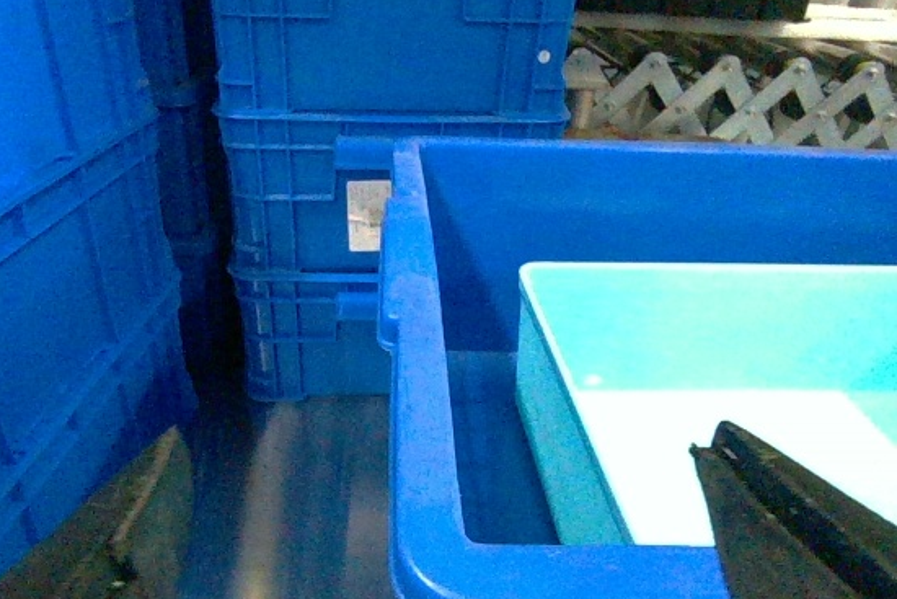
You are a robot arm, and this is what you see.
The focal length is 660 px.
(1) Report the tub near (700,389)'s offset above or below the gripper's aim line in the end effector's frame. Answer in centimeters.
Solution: down 22.9 centimeters
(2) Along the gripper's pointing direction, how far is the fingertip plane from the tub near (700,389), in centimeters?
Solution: 30.9 centimeters
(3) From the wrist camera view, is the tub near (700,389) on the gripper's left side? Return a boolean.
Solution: false
